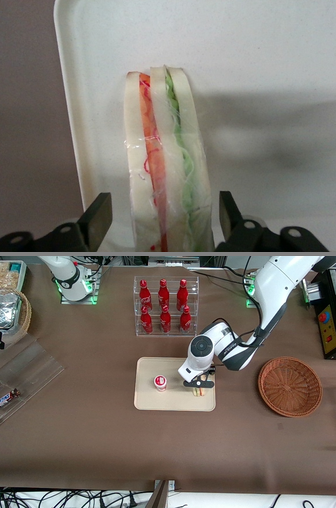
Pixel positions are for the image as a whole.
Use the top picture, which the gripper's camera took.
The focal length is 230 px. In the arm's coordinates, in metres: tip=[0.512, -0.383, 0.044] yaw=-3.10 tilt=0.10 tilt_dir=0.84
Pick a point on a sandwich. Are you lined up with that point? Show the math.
Sandwich: pixel (167, 165)
Where the gripper would land: (163, 188)
Gap right in the picture: about 0.006 m
Gap up in the picture: about 0.030 m
Picture right, in the arm's axes = (cos(yaw), sin(yaw)) = (cos(-3.10), sin(-3.10)) = (-0.999, -0.042)
Picture up, in the arm's axes = (-sin(yaw), cos(yaw)) = (0.042, -0.999)
Move = gap right * picture right + gap up * picture up = 0.006 * (-0.999, -0.042) + 0.030 * (0.042, -0.999) = (-0.005, -0.030) m
Goal = tip + move = (0.512, -0.383) + (-0.005, -0.030) = (0.507, -0.413) m
Length of the move = sqrt((-0.005)^2 + (-0.030)^2) = 0.030 m
Lined up (within 0.02 m)? 0.030 >= 0.02, so no
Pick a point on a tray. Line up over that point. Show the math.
Tray: pixel (271, 43)
Where the gripper would land: (163, 188)
Gap right in the picture: about 0.081 m
Gap up in the picture: about 0.103 m
Picture right, in the arm's axes = (cos(yaw), sin(yaw)) = (cos(-3.10), sin(-3.10)) = (-0.999, -0.042)
Picture up, in the arm's axes = (-sin(yaw), cos(yaw)) = (0.042, -0.999)
Move = gap right * picture right + gap up * picture up = 0.081 * (-0.999, -0.042) + 0.103 * (0.042, -0.999) = (-0.077, -0.106) m
Goal = tip + move = (0.512, -0.383) + (-0.077, -0.106) = (0.435, -0.489) m
Length of the move = sqrt((-0.077)^2 + (-0.106)^2) = 0.131 m
Lined up before moving (within 0.02 m)? 0.131 >= 0.02, so no
